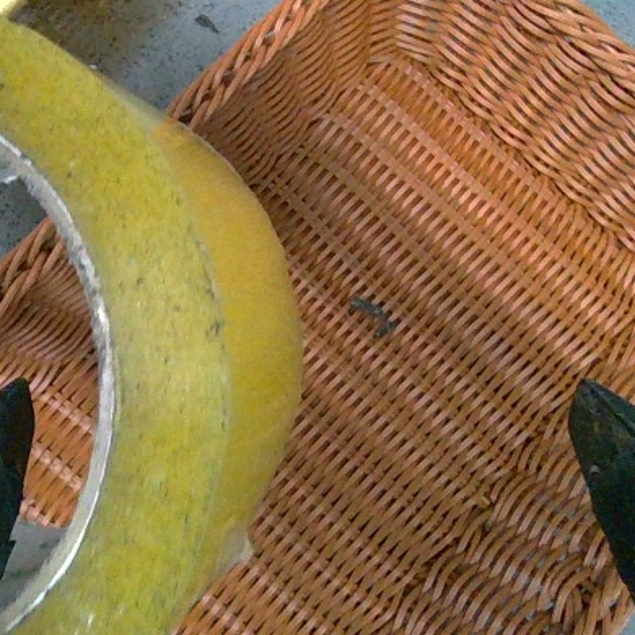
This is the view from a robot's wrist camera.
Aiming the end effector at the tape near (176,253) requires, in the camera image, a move up.
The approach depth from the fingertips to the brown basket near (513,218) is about 19.3cm.
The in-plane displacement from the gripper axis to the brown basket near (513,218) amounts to 12.0cm right and 6.8cm down.
